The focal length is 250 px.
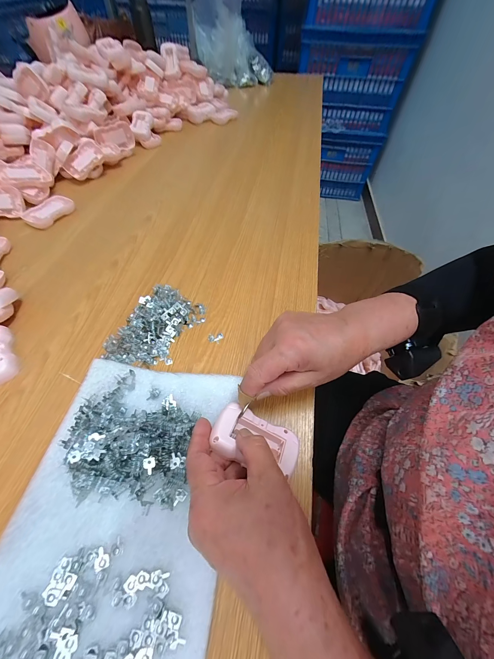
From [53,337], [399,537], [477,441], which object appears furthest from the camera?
[53,337]

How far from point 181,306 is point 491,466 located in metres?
0.337

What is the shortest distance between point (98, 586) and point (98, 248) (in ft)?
1.539

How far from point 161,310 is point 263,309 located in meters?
0.146

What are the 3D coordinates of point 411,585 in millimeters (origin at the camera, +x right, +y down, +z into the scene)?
(139, 217, 210)

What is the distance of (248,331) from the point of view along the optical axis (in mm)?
348

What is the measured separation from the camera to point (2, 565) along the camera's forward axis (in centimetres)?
20.4

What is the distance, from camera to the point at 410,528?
22.2 cm

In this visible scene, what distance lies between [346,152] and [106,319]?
6.031 feet

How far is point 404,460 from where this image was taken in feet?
0.823

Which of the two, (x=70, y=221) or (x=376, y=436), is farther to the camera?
(x=70, y=221)

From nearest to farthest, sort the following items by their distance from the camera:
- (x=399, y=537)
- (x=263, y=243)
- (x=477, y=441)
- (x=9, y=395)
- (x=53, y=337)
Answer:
(x=477, y=441)
(x=399, y=537)
(x=9, y=395)
(x=53, y=337)
(x=263, y=243)

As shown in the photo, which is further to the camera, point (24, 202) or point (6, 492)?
point (24, 202)

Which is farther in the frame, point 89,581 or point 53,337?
point 53,337

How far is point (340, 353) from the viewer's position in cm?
23.1

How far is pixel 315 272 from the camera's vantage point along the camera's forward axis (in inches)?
16.61

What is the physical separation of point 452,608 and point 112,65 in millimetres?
1183

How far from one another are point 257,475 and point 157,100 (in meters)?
1.023

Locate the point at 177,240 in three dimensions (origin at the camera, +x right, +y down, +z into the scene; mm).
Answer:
(-132, -169, 470)

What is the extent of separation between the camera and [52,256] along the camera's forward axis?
43.9cm

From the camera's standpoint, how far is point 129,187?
1.877 ft

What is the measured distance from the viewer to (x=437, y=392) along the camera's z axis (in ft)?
0.743

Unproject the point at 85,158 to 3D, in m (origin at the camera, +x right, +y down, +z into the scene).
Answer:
(-0.369, -0.391, 0.566)
